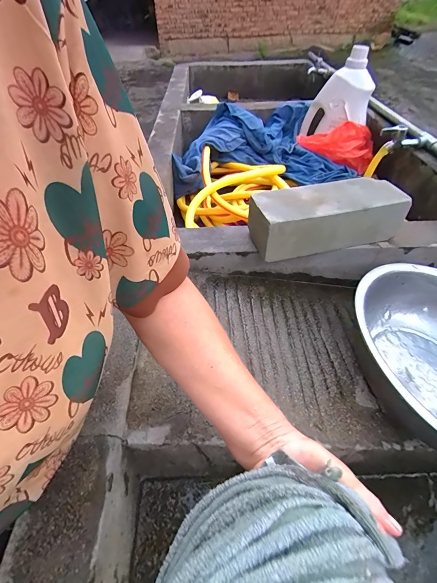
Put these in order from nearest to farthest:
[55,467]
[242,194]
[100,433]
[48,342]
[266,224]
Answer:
[48,342] < [55,467] < [100,433] < [266,224] < [242,194]

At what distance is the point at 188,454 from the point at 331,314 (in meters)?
0.331

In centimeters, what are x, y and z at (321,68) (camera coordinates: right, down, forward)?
(50.3, -109.1, 145.6)

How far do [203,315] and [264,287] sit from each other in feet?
0.875

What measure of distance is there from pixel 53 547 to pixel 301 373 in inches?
13.02

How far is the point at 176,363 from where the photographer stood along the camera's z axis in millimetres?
291

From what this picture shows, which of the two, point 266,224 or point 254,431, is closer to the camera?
point 254,431

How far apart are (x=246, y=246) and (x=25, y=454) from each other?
1.417ft

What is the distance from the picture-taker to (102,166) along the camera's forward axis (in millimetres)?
186

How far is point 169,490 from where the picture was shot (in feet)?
1.383

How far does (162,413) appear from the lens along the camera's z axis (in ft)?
1.177

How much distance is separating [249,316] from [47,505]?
0.342m

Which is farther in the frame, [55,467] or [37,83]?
[55,467]

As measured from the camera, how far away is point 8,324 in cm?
15.5

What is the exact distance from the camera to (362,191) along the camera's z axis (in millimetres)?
503

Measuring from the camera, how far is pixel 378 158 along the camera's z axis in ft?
2.829

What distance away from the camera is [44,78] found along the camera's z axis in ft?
0.461

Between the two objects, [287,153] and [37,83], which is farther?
[287,153]

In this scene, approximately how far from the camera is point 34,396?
180mm

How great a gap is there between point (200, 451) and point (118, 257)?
25.7 centimetres

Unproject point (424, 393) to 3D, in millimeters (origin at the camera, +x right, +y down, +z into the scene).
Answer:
(315, 156, 456)

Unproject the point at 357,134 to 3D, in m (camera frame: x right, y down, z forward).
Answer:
(0.484, -0.548, 1.037)

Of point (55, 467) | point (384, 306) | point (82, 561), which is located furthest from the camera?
point (384, 306)
